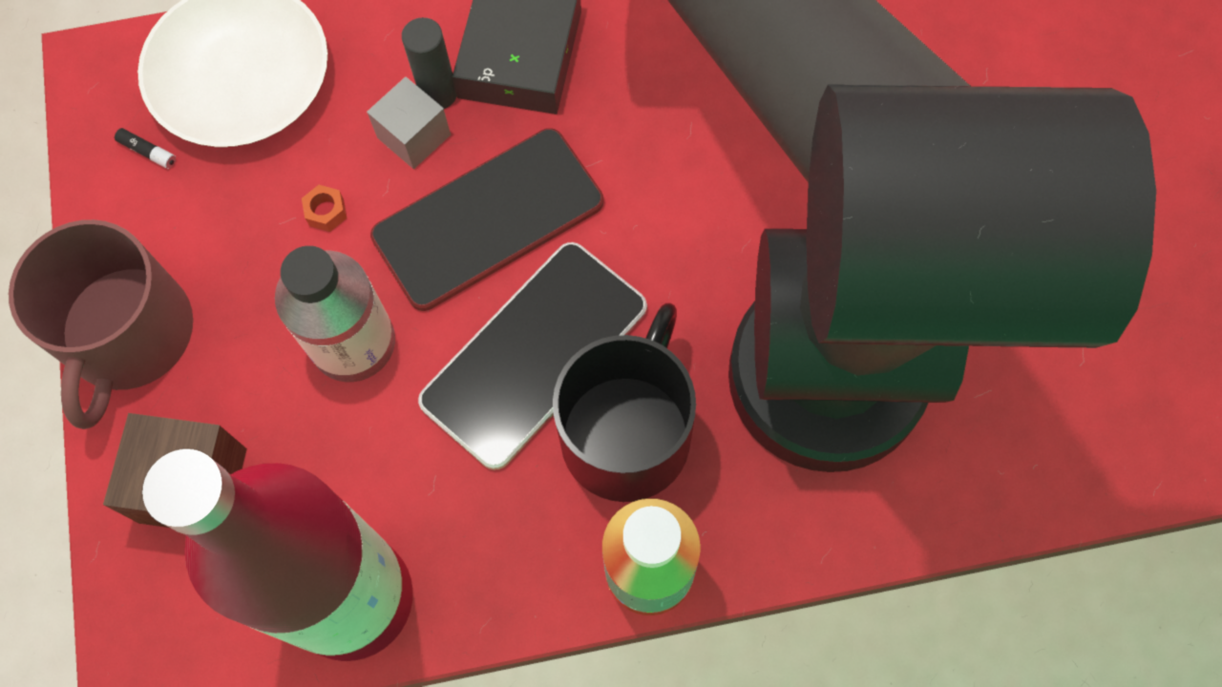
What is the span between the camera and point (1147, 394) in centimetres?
79.6

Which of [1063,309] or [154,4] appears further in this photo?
[154,4]

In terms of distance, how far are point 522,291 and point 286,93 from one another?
0.23 meters

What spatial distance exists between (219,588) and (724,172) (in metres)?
0.45

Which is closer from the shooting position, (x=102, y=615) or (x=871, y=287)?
(x=871, y=287)

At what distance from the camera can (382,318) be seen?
77.5 centimetres

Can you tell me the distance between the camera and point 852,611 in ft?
5.43

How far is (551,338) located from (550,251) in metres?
0.07

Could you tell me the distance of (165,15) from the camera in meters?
0.87

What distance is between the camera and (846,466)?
0.77m

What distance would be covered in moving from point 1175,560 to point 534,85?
1.24 m

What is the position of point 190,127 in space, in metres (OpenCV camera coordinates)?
(-0.287, -0.148, 0.857)

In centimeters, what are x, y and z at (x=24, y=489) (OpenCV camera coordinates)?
(-80.9, 20.2, 173.1)

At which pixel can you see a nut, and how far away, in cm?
[320,197], 84.4 cm

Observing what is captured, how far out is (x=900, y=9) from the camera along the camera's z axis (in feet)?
2.93

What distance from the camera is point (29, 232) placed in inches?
73.23

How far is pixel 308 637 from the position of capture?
0.64 m

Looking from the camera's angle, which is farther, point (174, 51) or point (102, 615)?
point (174, 51)
